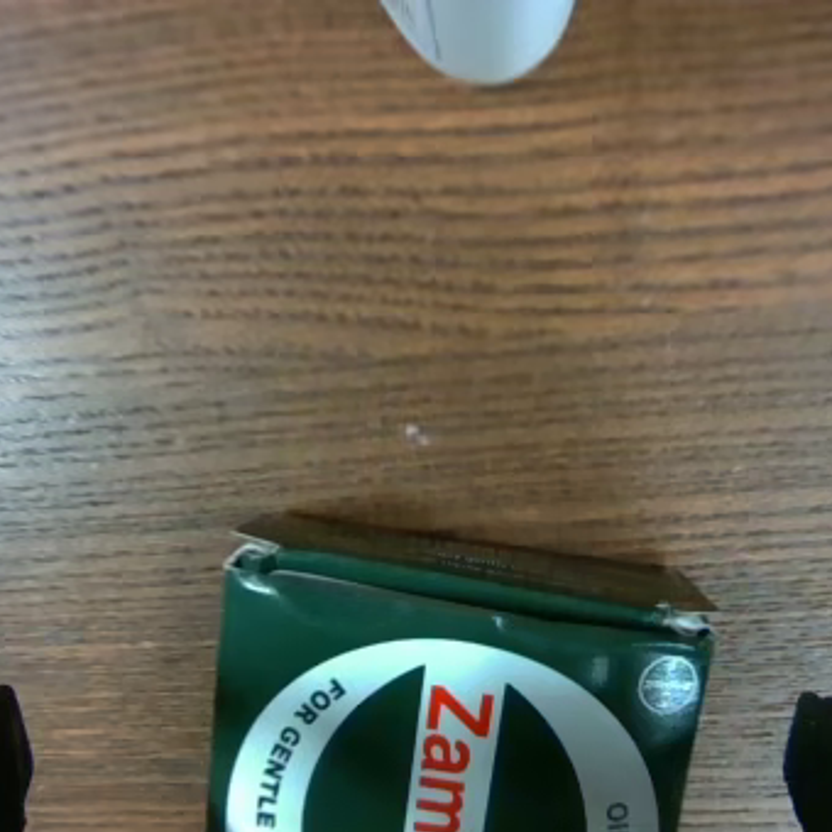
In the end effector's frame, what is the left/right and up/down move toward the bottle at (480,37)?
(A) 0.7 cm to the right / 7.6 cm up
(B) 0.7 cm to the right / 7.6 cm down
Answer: (A)
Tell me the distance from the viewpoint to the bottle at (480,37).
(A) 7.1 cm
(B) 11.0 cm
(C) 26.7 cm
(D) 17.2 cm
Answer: (B)
